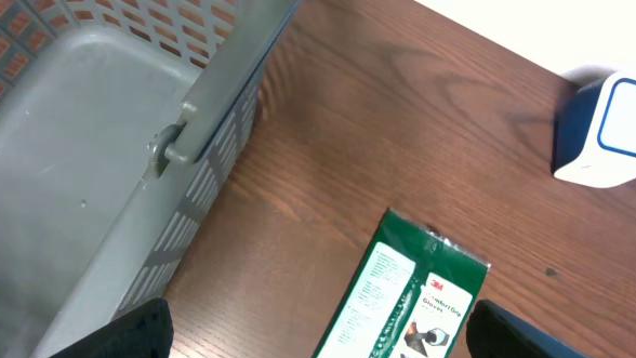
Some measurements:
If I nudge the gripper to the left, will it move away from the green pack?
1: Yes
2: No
1
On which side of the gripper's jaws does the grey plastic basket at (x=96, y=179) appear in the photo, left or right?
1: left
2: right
1
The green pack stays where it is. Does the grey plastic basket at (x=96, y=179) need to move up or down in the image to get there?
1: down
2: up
1
